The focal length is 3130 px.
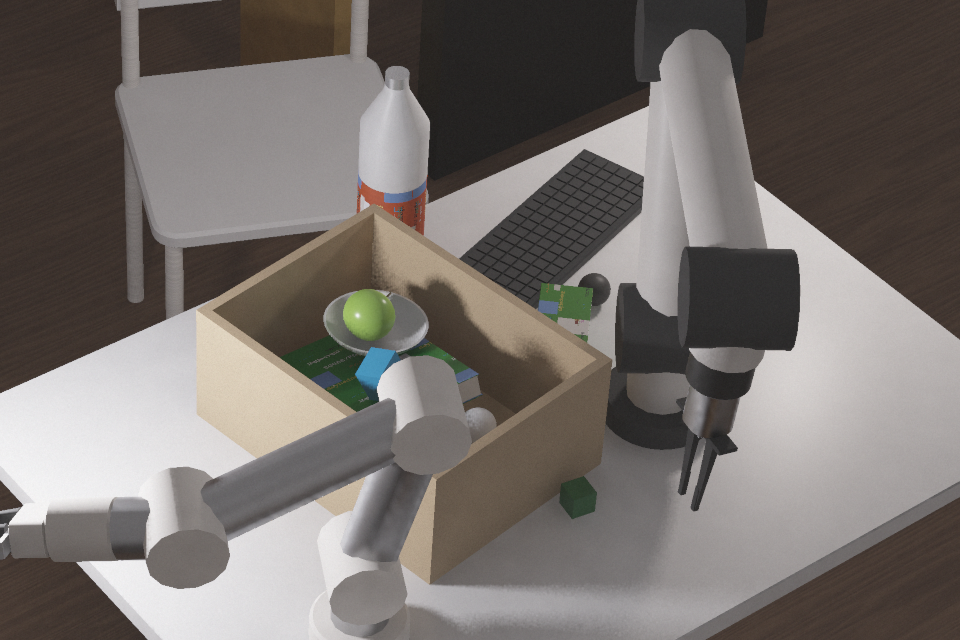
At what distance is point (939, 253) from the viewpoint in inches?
220.88

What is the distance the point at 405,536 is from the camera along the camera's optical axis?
3452 millimetres

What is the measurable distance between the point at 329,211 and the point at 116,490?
1215mm

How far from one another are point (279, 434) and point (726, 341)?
0.641m

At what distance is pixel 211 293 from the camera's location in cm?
541.7

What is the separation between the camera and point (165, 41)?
596.6 centimetres

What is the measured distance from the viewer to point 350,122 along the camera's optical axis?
5.050m

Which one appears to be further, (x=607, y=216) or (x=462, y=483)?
(x=607, y=216)

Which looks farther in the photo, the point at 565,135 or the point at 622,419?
the point at 565,135

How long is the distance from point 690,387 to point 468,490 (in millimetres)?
313

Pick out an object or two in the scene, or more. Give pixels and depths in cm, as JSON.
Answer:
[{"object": "block", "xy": [578, 497], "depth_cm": 372.5}]

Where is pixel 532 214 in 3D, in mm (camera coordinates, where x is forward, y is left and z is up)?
(4154, -70, 140)

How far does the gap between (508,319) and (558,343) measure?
8.2cm

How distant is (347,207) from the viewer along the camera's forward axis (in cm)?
488.5

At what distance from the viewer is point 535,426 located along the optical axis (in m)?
3.647

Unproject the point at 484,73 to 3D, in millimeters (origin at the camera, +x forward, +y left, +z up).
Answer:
(5601, -8, 441)

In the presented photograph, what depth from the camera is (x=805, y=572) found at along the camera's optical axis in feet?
12.159

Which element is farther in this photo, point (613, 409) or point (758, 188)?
point (758, 188)
